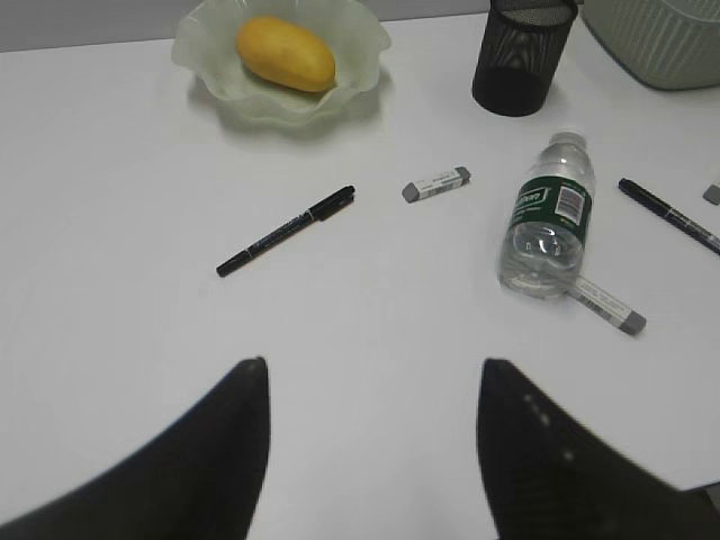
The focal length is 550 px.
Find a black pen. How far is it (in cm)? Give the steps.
Position in the image: (341, 197)
Edges: (218, 274), (353, 191)
Size in the image = √((353 − 218)² + (274 − 191)²) = 158 px
Physical size ≈ 13.9 cm
Depth = focal length × physical size ÷ size in the image = 550 × 13.9 ÷ 158 = 48.4 cm
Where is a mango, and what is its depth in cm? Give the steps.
Position in the image: (284, 53)
Edges: (236, 37), (334, 69)
Size in the image = √((334 − 236)² + (69 − 37)²) = 103 px
Physical size ≈ 11.0 cm
Depth = focal length × physical size ÷ size in the image = 550 × 11.0 ÷ 103 = 58.7 cm
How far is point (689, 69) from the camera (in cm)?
58.8
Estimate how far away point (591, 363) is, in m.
0.405
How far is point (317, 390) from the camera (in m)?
0.383
